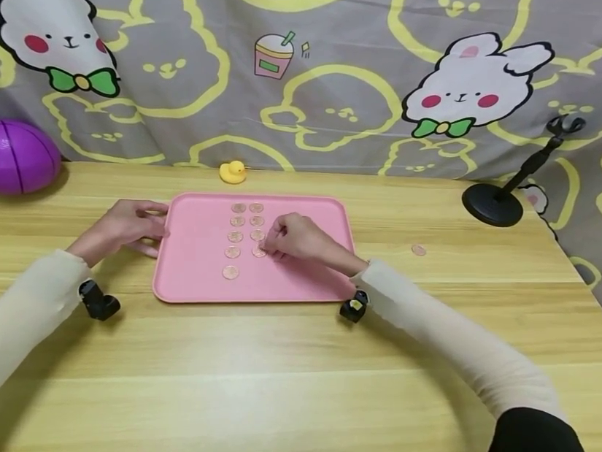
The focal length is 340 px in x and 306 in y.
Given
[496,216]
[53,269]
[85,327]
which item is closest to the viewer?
[53,269]

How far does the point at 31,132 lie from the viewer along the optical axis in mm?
492

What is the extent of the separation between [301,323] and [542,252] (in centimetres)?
47.4

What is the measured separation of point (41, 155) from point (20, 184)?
56 mm

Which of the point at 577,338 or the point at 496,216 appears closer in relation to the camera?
the point at 577,338

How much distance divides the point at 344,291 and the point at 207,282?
0.205 meters

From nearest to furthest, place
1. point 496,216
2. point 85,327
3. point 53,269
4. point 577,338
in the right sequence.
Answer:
1. point 53,269
2. point 85,327
3. point 577,338
4. point 496,216

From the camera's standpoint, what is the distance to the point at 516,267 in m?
0.605

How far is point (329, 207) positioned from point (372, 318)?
22.5 cm

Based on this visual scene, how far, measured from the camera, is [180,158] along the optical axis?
2.032 feet

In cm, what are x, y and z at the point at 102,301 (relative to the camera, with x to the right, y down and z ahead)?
(-23.3, 9.8, 39.2)

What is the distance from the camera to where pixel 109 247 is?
16.22 inches

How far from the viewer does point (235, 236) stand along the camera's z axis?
0.553 m

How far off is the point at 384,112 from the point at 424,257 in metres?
0.280

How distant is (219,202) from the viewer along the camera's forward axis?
1.950 ft

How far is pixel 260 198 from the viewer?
618mm

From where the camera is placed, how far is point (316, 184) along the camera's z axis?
0.663 metres

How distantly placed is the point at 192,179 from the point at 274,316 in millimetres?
319

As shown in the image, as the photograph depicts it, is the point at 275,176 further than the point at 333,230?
Yes

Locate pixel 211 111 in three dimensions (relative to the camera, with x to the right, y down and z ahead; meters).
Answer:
(-0.147, -0.207, 0.546)

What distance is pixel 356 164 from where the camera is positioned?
0.680 meters

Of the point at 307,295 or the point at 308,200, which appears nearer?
the point at 307,295

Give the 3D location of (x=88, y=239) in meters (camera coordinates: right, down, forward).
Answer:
(-0.250, 0.018, 0.391)
